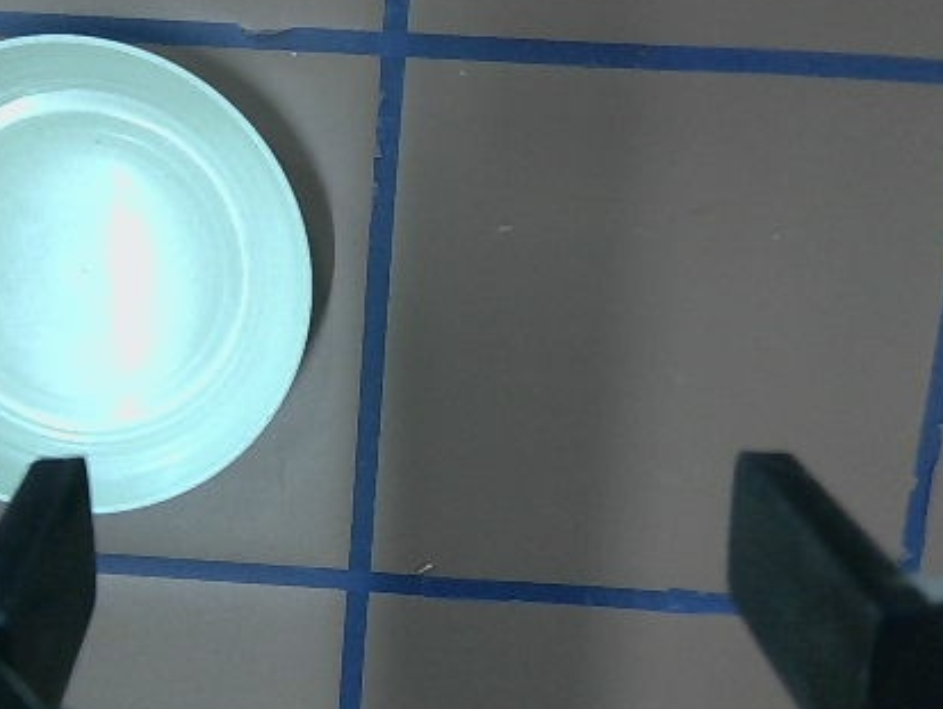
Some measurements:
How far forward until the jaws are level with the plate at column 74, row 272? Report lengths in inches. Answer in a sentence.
The approach-axis offset between the TCP and the plate at column 74, row 272 is 11.1 inches.
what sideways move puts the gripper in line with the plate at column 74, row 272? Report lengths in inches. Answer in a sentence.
Compared with the fingertips, the plate at column 74, row 272 sits off to the side by 5.0 inches to the left.
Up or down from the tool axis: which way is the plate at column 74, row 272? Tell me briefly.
Shift down.
